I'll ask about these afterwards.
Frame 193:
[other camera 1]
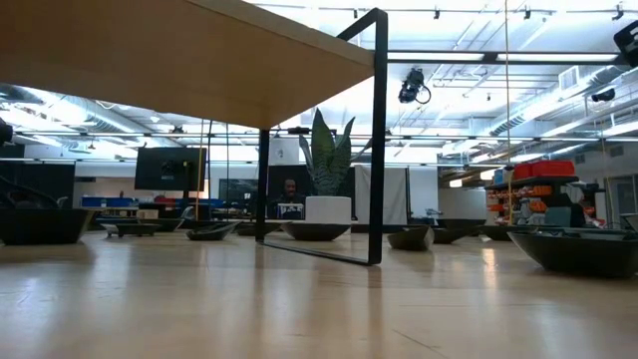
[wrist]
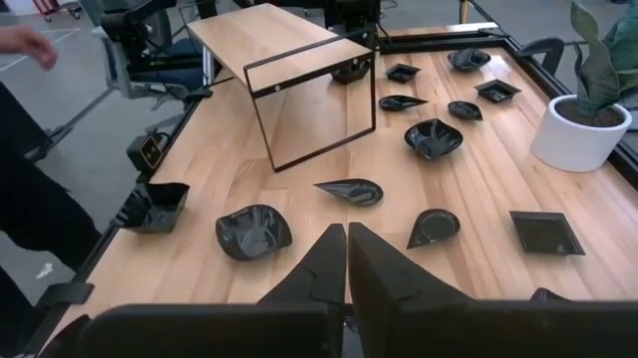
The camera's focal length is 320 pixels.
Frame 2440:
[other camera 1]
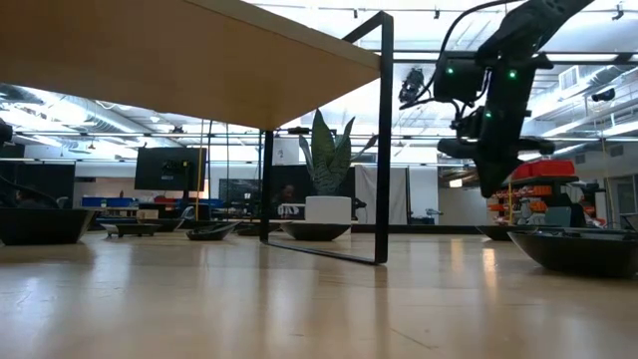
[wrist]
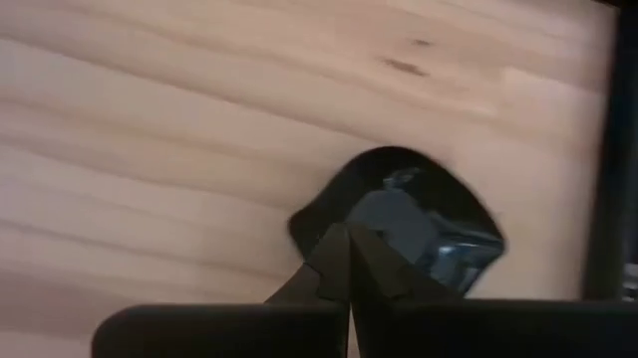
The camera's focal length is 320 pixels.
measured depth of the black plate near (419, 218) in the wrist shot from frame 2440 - 16.7 cm
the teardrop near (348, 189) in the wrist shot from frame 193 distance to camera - 45.8 cm
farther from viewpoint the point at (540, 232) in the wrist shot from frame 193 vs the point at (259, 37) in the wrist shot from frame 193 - The point at (259, 37) in the wrist shot from frame 193
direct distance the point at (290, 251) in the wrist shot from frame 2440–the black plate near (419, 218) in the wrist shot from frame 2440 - 7.2 cm
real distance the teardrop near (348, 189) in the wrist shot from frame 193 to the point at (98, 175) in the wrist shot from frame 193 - 201.5 cm
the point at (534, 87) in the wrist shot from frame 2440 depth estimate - 20.4 cm
